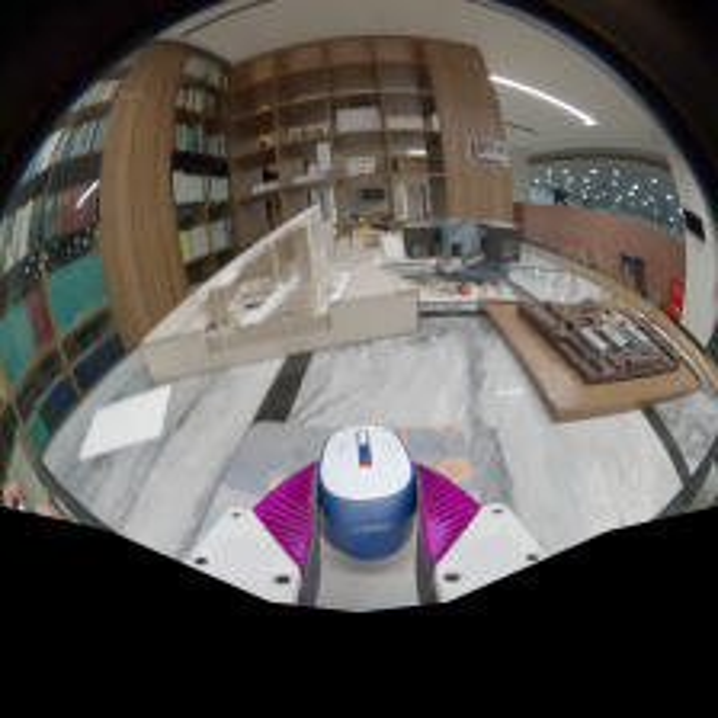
Report the depth value at the spot at pixel 562,527. Roughly is fine.
Answer: About 7 inches.
In this photo, does the spot at pixel 251,443 lie less than 30 inches from the point the shot was taken from?
Answer: Yes.
Does the camera see the spot at pixel 501,225 from a shorter distance than the spot at pixel 318,126?
Answer: Yes.
Tell me the distance between the camera and the spot at pixel 517,155. Roughly is fine.
Answer: About 199 inches.
the depth at the spot at pixel 530,350? Roughly is fine.
Answer: About 17 inches.
Where along the depth axis is the spot at pixel 293,168, counting from the camera? Roughly is fine.
Answer: About 101 inches.
